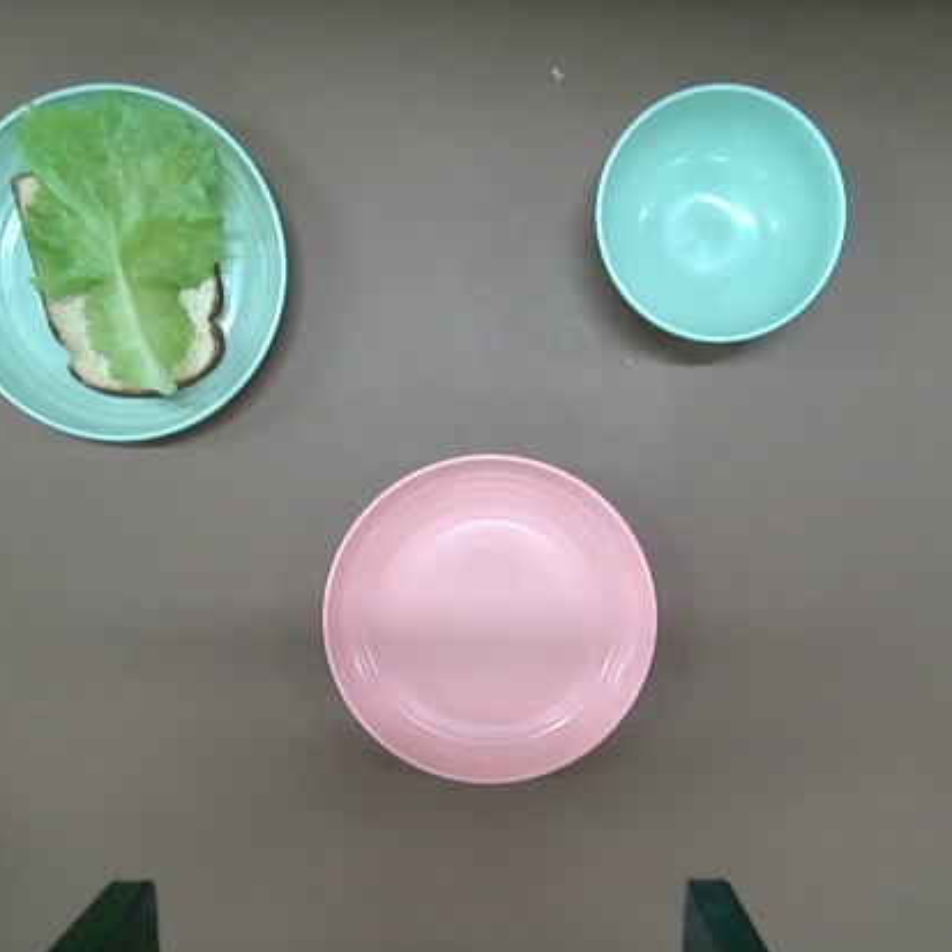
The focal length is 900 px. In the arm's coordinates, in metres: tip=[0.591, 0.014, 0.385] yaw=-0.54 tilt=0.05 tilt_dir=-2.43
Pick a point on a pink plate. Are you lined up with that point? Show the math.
Pink plate: pixel (489, 600)
Spot straight below the gripper: (473, 578)
Error right in the image ≈ 0.009 m
Error up in the image ≈ -0.013 m
Image right, in the arm's axes = (cos(yaw), sin(yaw)) = (cos(-0.54), sin(-0.54)) = (0.858, -0.514)
Image up, in the arm's axes = (-sin(yaw), cos(yaw)) = (0.514, 0.858)
Move = error right × image right + error up × image up = 0.009 × (0.858, -0.514) + (-0.013) × (0.514, 0.858) = (0.001, -0.016) m
Goal = tip + move = (0.591, 0.014) + (0.001, -0.016) = (0.592, -0.002) m
Length of the move = √(0.001² + (-0.016)²) = 0.016 m
Lined up (within 0.02 m)? 0.016 < 0.02, so yes
